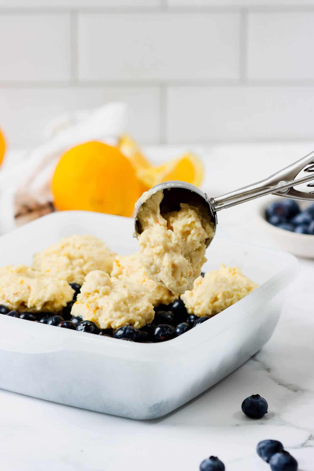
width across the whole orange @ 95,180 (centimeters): 7.4
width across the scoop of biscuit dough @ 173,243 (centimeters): 4.7
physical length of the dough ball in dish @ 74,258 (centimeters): 5.9
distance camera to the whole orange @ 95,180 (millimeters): 783
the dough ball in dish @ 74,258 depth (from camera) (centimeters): 67.0
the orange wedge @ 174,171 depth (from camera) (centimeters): 88.0
